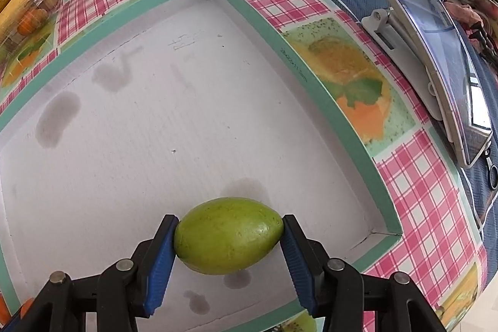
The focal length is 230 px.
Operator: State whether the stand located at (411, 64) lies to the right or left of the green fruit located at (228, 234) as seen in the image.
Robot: right
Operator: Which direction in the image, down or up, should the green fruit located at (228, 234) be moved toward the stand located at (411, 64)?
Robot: up
